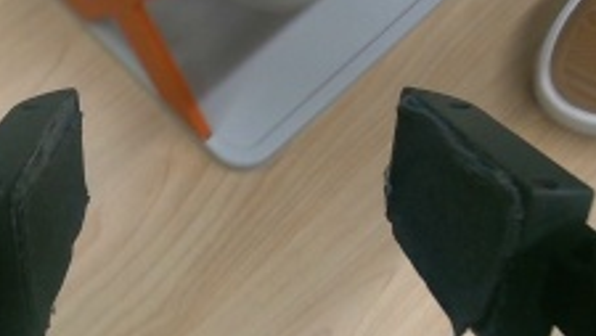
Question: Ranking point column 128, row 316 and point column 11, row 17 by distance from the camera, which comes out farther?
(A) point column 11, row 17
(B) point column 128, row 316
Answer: A

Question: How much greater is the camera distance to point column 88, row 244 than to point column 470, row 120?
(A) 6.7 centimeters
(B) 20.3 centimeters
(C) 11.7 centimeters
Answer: B

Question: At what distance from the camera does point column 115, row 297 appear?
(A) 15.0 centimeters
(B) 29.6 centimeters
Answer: B

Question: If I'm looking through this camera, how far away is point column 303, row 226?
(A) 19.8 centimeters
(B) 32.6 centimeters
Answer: B

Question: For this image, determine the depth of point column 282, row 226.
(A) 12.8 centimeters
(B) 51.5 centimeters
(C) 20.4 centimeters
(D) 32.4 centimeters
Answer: D

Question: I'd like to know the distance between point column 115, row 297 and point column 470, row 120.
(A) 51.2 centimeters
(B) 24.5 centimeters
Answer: B

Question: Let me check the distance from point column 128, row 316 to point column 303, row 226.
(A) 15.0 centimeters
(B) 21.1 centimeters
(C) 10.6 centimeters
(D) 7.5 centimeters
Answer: C

